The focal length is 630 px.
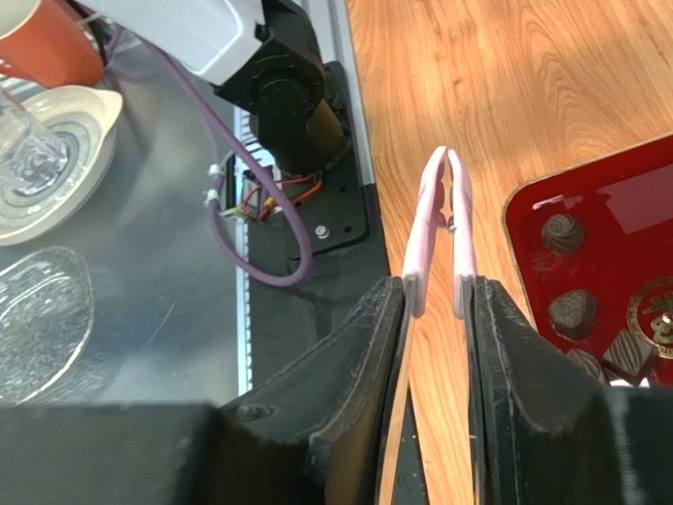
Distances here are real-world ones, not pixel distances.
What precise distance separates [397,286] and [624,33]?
452mm

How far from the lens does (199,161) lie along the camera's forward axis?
2.028 ft

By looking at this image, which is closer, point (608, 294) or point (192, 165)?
point (608, 294)

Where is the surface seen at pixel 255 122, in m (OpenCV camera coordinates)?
(-0.059, -0.098, 0.478)

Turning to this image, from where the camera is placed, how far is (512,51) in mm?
521

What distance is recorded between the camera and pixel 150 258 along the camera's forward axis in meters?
0.586

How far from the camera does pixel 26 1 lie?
27.29 inches

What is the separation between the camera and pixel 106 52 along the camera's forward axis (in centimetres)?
76.1

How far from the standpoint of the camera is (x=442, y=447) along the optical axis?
404 mm

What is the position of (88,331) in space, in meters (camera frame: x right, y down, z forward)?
(-0.208, 0.066, 0.576)

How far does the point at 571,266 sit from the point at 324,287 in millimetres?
188

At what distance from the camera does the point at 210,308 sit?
53.1 cm

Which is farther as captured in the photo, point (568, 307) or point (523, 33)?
point (523, 33)

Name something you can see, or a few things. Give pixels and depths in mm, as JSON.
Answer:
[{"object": "wood-grain table", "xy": [507, 33], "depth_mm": 531}]

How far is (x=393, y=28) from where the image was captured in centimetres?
59.6

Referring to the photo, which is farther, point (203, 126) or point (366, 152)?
point (203, 126)

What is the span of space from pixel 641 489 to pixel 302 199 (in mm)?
509

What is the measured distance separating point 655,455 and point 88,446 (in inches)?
1.17
